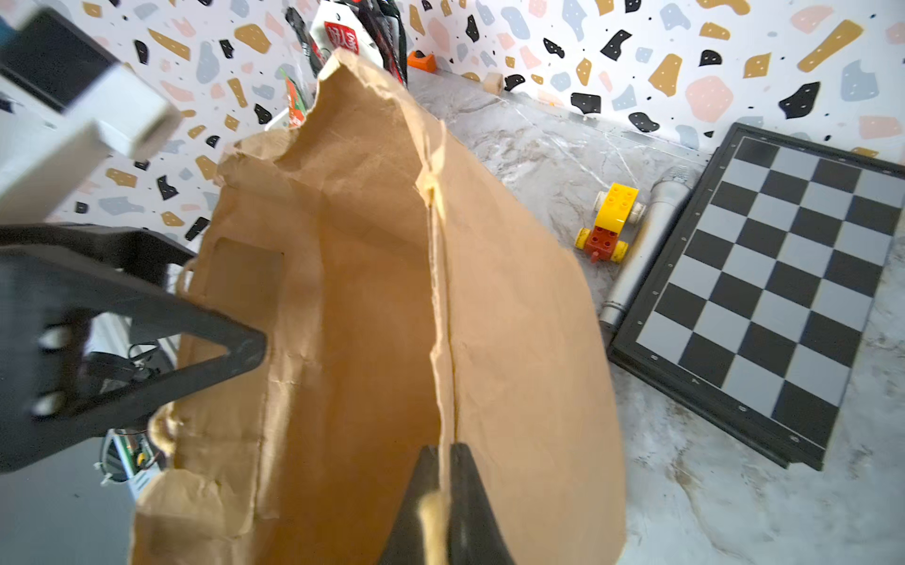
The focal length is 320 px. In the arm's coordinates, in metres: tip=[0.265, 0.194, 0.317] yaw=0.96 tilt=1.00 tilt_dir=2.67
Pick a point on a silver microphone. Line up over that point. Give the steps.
Silver microphone: pixel (646, 254)
Where the gripper would land: (448, 461)
Gap right in the picture ~ 0.192 m
Gap up in the picture ~ 0.219 m
Picture right, in the arm's axes = (cos(yaw), sin(yaw)) = (cos(0.96), sin(0.96)) = (0.574, 0.819)
Picture up, in the arm's axes = (-sin(yaw), cos(yaw)) = (-0.819, 0.574)
Move = gap right * picture right + gap up * picture up = 0.192 * (0.574, 0.819) + 0.219 * (-0.819, 0.574) = (-0.069, 0.283) m
Goal = tip + move = (0.265, 0.194) + (-0.069, 0.283) = (0.196, 0.477) m
Length of the move = sqrt((-0.069)**2 + 0.283**2) = 0.291 m
Lined up before the move (within 0.02 m)? 0.291 >= 0.02, so no
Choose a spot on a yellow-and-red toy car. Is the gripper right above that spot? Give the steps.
Yellow-and-red toy car: pixel (610, 222)
Where the gripper would land: (448, 461)
Gap right in the picture ~ 0.152 m
Gap up in the picture ~ 0.250 m
Picture right, in the arm's axes = (cos(yaw), sin(yaw)) = (cos(0.96), sin(0.96)) = (0.574, 0.819)
Picture up, in the arm's axes = (-sin(yaw), cos(yaw)) = (-0.819, 0.574)
Move = gap right * picture right + gap up * picture up = 0.152 * (0.574, 0.819) + 0.250 * (-0.819, 0.574) = (-0.118, 0.268) m
Goal = tip + move = (0.265, 0.194) + (-0.118, 0.268) = (0.147, 0.462) m
Length of the move = sqrt((-0.118)**2 + 0.268**2) = 0.293 m
Lined up (within 0.02 m)? 0.293 >= 0.02, so no
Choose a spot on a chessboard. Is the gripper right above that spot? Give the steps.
Chessboard: pixel (783, 294)
Where the gripper would land: (448, 461)
Gap right in the picture ~ 0.303 m
Gap up in the picture ~ 0.153 m
Picture right, in the arm's axes = (cos(yaw), sin(yaw)) = (cos(0.96), sin(0.96)) = (0.574, 0.819)
Picture up, in the arm's axes = (-sin(yaw), cos(yaw)) = (-0.819, 0.574)
Move = gap right * picture right + gap up * picture up = 0.303 * (0.574, 0.819) + 0.153 * (-0.819, 0.574) = (0.049, 0.336) m
Goal = tip + move = (0.265, 0.194) + (0.049, 0.336) = (0.314, 0.530) m
Length of the move = sqrt(0.049**2 + 0.336**2) = 0.340 m
Lined up (within 0.02 m)? 0.340 >= 0.02, so no
